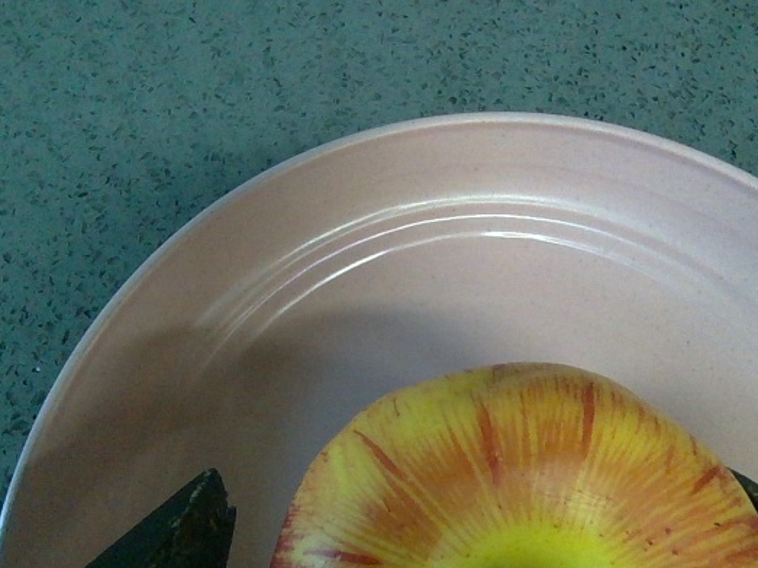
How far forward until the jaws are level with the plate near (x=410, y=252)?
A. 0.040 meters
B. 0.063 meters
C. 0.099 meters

B

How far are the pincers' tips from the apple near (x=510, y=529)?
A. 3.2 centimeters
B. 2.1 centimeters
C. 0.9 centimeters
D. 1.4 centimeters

A

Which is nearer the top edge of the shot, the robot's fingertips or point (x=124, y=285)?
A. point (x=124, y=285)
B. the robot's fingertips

A

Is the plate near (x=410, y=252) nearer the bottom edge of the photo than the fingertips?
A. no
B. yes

A

